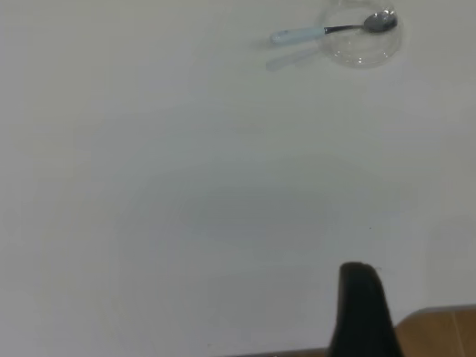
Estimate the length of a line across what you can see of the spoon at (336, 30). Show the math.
Actual span ~ 12.9 cm
Opposite edges: (274, 43), (397, 18)
Span in the image = sqrt((397 - 274)**2 + (43 - 18)**2) = 126 px
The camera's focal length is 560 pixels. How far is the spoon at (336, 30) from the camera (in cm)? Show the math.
Distance = focal length * actual span / span in the image = 560 * 12.9 / 126 = 57.3 cm
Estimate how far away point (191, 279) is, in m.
0.47
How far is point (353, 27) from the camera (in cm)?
57.4
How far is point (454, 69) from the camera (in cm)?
55.4
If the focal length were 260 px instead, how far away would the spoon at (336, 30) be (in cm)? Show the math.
Distance = focal length * actual span / span in the image = 260 * 12.9 / 126 = 26.6 cm
